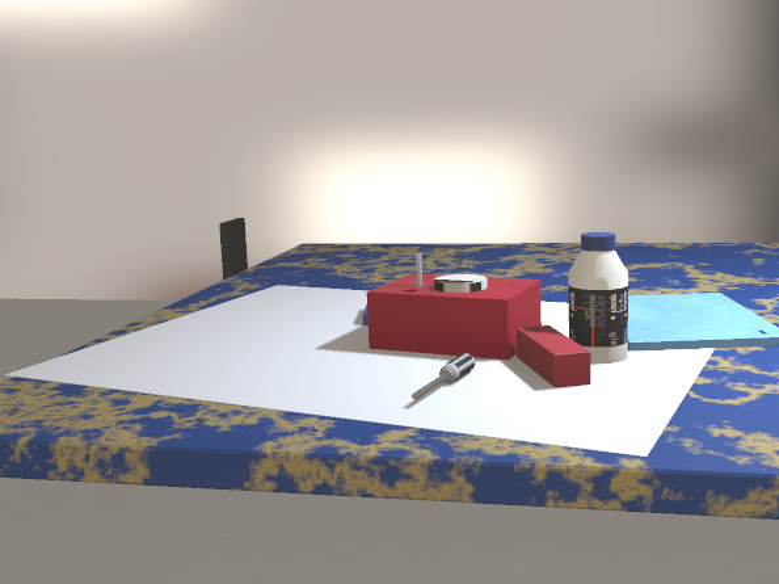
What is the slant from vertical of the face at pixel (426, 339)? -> 0°
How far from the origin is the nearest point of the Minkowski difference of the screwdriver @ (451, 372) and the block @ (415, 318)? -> 4.2 cm
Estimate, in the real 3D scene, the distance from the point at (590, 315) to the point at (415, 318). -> 16.4 cm
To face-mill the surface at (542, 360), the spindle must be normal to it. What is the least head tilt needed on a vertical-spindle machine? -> 90°
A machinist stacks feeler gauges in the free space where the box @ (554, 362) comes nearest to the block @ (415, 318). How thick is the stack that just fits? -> 0.5 cm
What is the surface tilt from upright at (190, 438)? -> 90°
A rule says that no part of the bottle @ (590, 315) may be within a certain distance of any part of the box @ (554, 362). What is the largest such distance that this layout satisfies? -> 1.4 cm
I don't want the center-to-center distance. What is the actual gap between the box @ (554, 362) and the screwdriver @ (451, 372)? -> 4.8 cm
